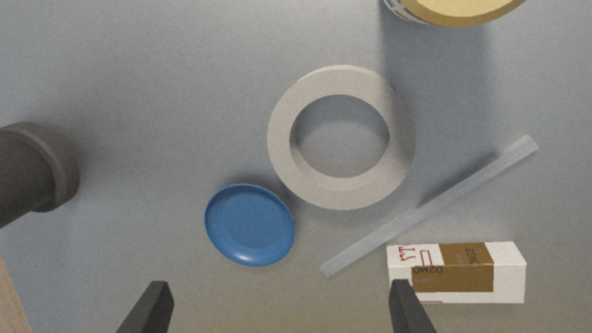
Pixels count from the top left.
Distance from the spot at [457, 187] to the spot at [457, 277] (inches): 2.8
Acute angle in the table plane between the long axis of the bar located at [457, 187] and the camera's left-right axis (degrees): 43
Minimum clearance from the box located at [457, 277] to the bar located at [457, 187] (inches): 0.3
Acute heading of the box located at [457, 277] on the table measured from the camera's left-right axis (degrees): 10
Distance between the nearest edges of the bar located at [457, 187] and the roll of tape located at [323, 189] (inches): 1.2
